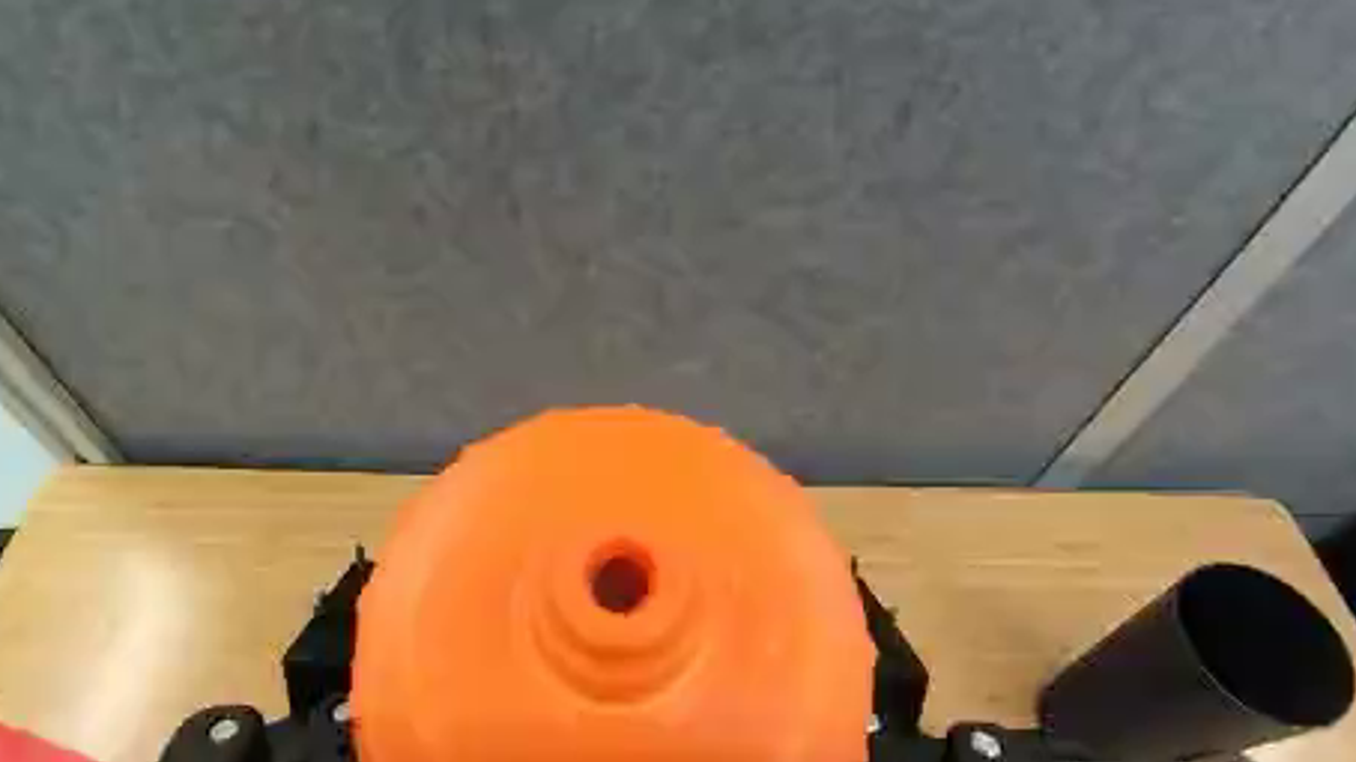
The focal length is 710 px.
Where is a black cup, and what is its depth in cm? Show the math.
Pixel: (1243, 640)
Opposite edges: (1165, 592), (1215, 755)
Span in pixels = √((1215 − 1165)² + (755 − 592)²) = 170 px
Physical span ≈ 9.2 cm
Depth = focal length × physical span ÷ span in pixels = 710 × 9.2 ÷ 170 = 38.4 cm
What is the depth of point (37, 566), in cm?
55.7
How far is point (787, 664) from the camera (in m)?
0.08
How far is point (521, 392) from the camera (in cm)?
56.8
